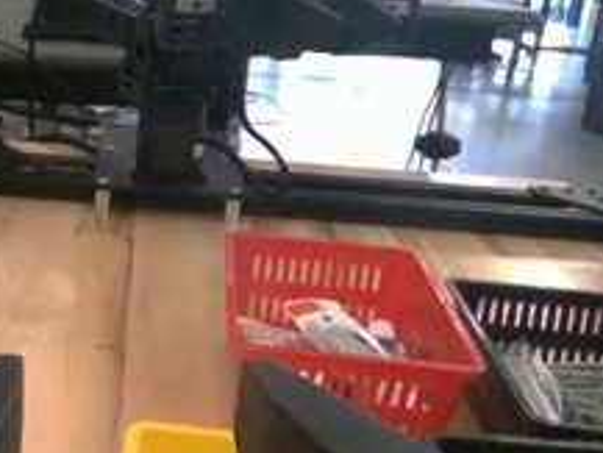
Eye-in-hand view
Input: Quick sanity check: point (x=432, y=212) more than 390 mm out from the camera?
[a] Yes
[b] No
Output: [a] Yes
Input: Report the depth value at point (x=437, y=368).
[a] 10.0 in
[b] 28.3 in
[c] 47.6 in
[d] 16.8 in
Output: [d] 16.8 in
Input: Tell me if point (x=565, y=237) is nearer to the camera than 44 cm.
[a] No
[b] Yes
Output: [a] No
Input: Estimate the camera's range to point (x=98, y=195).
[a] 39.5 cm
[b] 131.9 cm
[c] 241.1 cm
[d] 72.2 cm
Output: [d] 72.2 cm
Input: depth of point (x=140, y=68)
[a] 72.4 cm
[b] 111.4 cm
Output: [a] 72.4 cm
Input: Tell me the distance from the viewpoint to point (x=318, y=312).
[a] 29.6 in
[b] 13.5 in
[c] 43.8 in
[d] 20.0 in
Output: [d] 20.0 in
